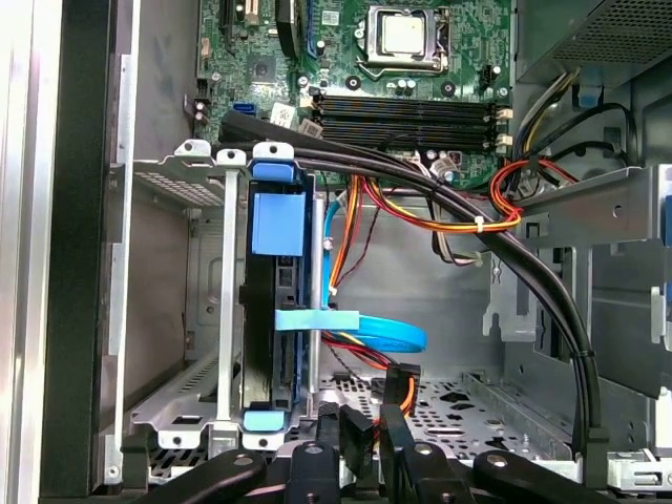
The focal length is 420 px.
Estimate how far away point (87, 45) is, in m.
0.158
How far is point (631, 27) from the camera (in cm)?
25.9
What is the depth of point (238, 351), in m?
0.184
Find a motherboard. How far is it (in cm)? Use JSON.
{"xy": [404, 78], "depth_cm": 32.3}
